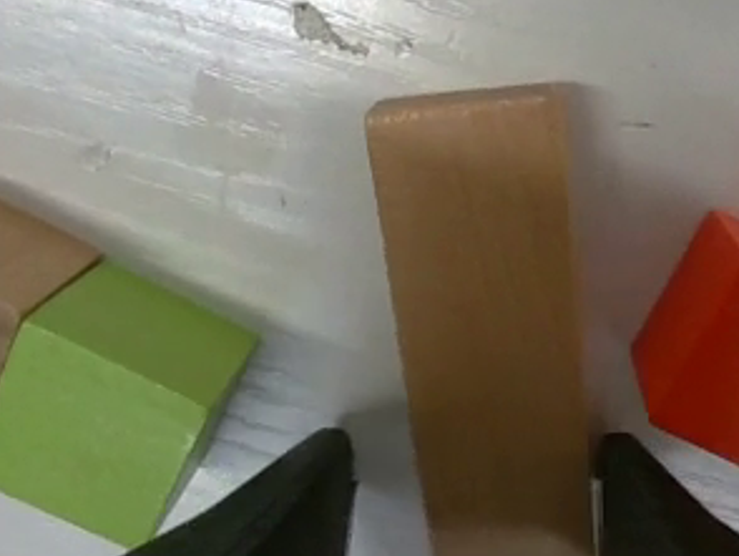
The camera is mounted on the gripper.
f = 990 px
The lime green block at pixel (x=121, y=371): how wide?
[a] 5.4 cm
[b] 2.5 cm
b
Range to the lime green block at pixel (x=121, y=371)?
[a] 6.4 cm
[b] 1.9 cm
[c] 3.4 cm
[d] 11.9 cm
d
